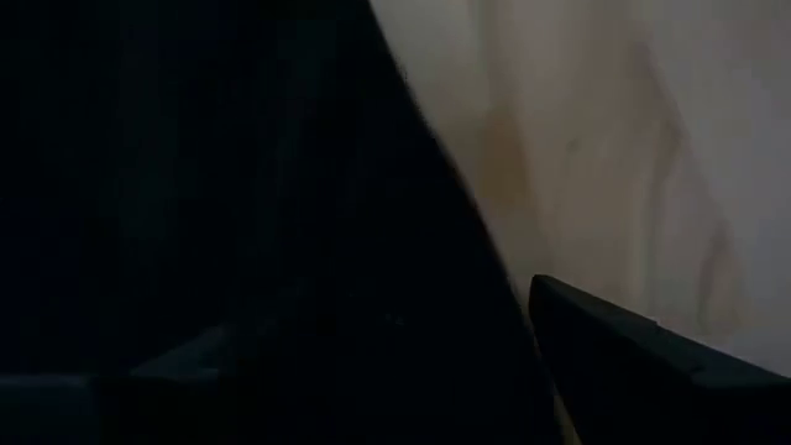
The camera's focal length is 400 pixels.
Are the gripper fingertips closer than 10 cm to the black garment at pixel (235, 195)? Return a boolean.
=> true
